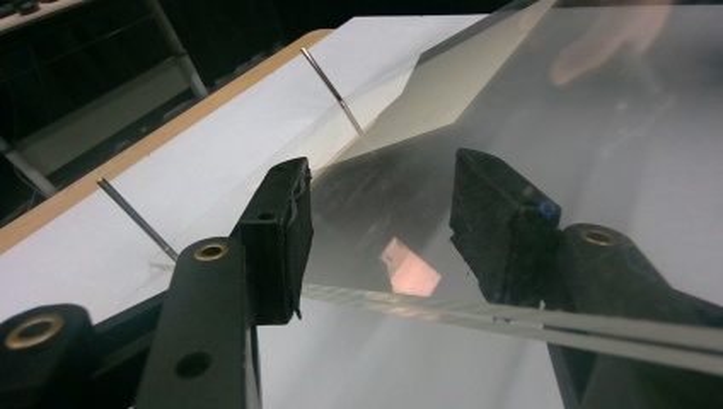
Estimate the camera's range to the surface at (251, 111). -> Roughly 0.436 m.
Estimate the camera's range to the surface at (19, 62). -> Roughly 1.447 m.
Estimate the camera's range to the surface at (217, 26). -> Roughly 2.201 m.
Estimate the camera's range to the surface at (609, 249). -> Roughly 0.071 m.
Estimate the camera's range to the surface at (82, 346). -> Roughly 0.059 m.
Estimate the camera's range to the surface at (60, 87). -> Roughly 1.575 m.
